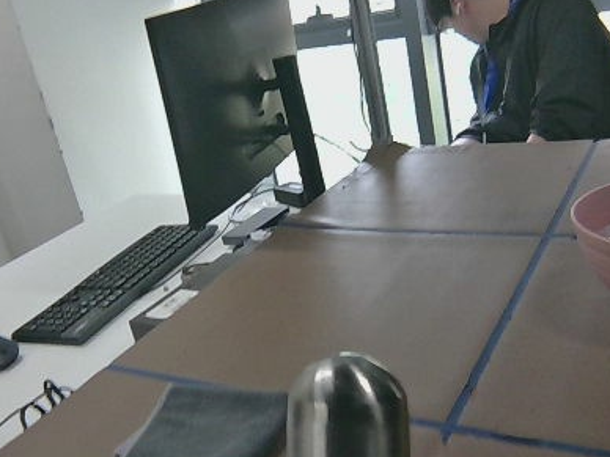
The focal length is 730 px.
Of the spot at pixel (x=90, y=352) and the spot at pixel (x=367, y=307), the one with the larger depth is the spot at pixel (x=90, y=352).
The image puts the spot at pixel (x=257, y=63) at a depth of 114.6 centimetres.
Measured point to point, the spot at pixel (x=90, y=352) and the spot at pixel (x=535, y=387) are 57.7 centimetres apart.
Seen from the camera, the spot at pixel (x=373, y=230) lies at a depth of 80.9 centimetres.
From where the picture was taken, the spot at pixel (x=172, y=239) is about 108.8 centimetres away.
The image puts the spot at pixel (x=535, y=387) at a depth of 54.2 centimetres.
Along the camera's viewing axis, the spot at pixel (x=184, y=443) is 54.0 centimetres out.
